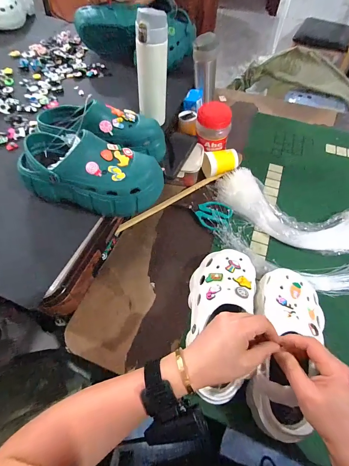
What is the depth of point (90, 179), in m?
0.423
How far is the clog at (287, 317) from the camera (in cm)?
41.7
